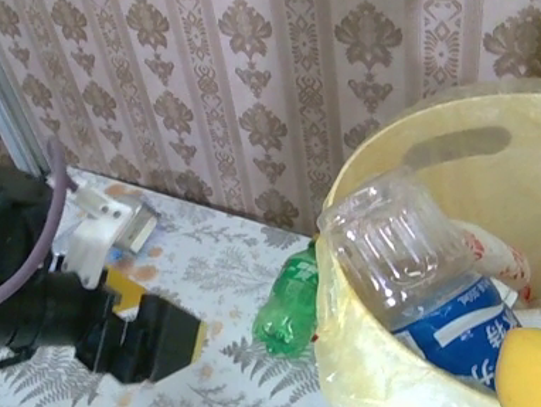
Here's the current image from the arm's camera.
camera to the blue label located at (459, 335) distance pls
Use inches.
The depth is 11.3 inches.
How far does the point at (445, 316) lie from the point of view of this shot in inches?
I'd say 11.5 inches.
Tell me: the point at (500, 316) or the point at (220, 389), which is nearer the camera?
The point at (500, 316) is nearer.
